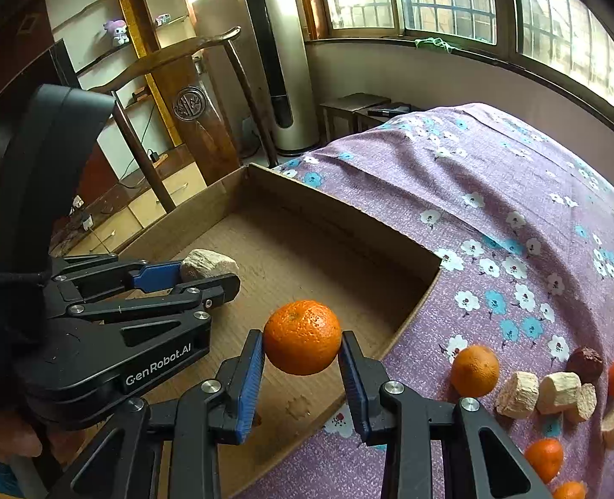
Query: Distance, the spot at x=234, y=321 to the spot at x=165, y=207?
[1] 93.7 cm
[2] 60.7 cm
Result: [2] 60.7 cm
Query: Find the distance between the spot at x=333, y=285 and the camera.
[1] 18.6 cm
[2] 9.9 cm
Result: [1] 18.6 cm
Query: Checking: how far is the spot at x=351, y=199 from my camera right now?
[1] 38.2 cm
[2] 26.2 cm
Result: [2] 26.2 cm
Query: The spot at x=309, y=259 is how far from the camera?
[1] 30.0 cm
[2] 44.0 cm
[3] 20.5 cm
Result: [3] 20.5 cm
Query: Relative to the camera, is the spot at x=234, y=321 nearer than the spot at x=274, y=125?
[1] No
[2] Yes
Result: [2] Yes
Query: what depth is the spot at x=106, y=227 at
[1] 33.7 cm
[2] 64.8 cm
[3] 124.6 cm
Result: [3] 124.6 cm
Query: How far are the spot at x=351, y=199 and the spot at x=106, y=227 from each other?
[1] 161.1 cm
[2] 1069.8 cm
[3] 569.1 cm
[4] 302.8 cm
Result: [1] 161.1 cm
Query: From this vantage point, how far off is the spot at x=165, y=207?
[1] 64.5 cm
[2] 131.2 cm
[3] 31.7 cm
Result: [1] 64.5 cm
